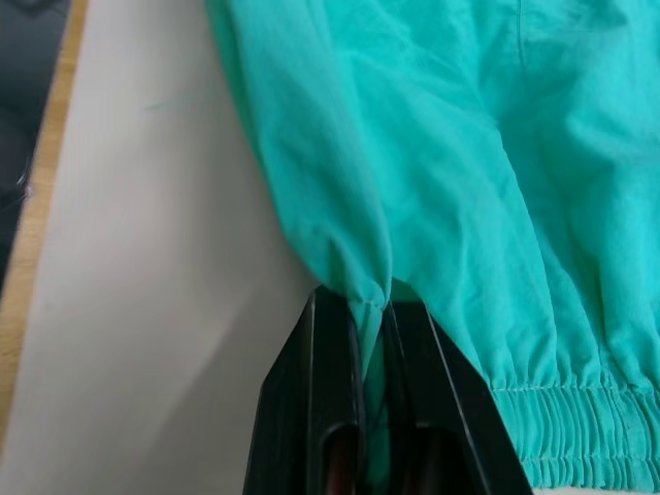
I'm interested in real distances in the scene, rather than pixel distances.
The straight-line distance between the point at x=68, y=364 and the point at x=53, y=129 is 6.3 cm.
The straight-line distance between the point at x=553, y=117 and the point at x=364, y=419 is 12.1 cm.
The straight-line distance between the point at x=419, y=85 and the point at x=283, y=198 is 6.8 cm.
The point at x=56, y=468 appears at a camera distance of 8.4 cm.
Seen from the camera, the point at x=68, y=364 lies at a depth of 9.3 cm.
As for the point at x=419, y=85 and the point at x=364, y=419, the farther away is the point at x=419, y=85.
The distance from the camera to the point at x=553, y=117 exceeds that to the point at x=53, y=129 by 2.6 cm.
The point at x=283, y=198 appears at a camera distance of 8.9 cm.
